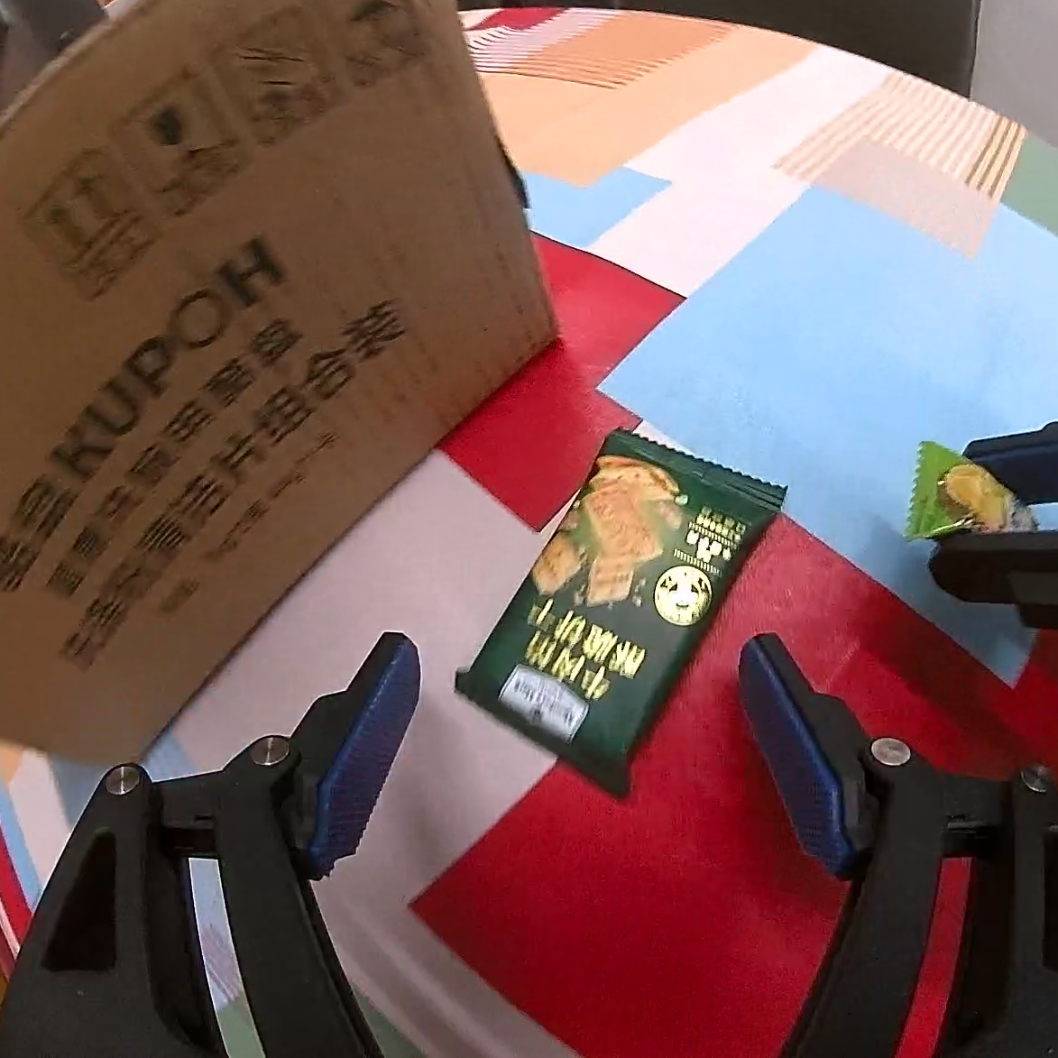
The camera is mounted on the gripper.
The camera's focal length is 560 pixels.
The cardboard box at 180,337: which way does the small light green candy have to move to get there, right or left? Answer: Left
Which horizontal direction in the frame leads the dark green snack packet to the cardboard box at 180,337? Answer: Left
Considering only the vertical axis of the image, is the cardboard box at 180,337 down or up from the small light green candy? Answer: Up
quick depth q: does the cardboard box at 180,337 need to go farther from the cam or closer to the cam to get to the dark green snack packet? Answer: Farther
Picture-wise, is the dark green snack packet up or down from the cardboard box at 180,337? Answer: Down
Is the dark green snack packet under 6.4 centimetres wide? Answer: Yes
